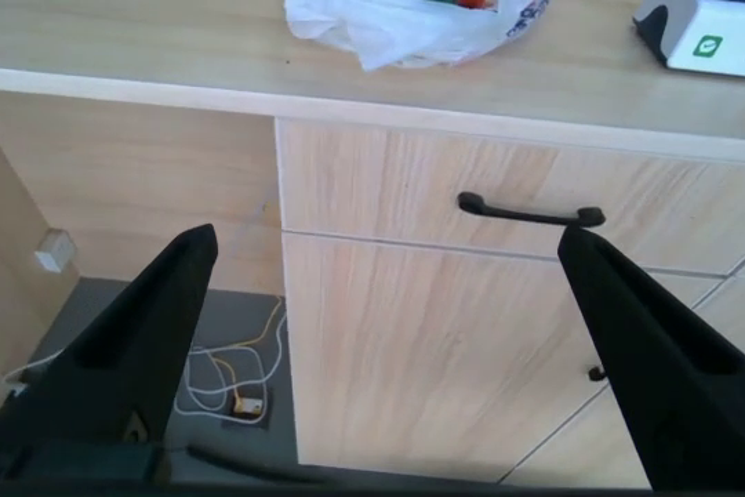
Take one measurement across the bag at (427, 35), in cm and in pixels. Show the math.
True span ≈ 19.7 cm
Edges: (297, 35), (519, 35)
Apparent span = 519 - 297 = 222 px
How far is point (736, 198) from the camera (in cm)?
38.9
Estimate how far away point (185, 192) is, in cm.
108.9
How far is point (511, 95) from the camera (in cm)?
37.0
